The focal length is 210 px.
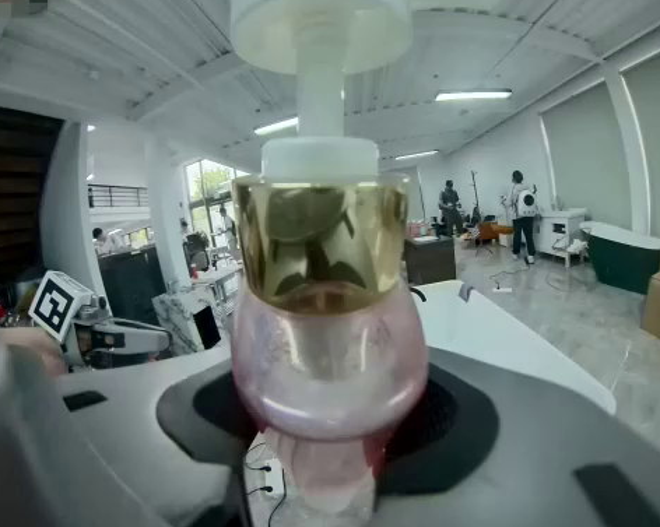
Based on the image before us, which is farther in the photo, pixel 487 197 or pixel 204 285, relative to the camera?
pixel 487 197

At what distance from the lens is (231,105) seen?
2.010 metres

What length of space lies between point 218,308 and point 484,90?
482.0 cm

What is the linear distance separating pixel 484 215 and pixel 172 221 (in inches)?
254.87

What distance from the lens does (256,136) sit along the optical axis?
3032 millimetres

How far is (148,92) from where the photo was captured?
1283 millimetres

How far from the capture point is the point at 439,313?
5.382 ft

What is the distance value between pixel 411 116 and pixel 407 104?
0.565 meters

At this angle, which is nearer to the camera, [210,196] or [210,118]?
[210,118]

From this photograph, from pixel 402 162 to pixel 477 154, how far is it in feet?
6.750

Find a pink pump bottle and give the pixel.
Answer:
(320, 291)

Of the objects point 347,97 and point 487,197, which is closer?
point 347,97

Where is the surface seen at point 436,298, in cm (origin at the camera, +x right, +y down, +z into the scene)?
(87.7, 30.6, 165.5)

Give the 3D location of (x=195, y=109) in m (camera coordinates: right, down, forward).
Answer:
(-1.645, -1.790, 1.852)

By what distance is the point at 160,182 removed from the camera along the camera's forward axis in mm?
1869

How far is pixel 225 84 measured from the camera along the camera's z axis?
1.597m

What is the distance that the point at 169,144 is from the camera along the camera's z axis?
2.155m

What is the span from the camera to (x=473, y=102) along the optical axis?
8.660 feet
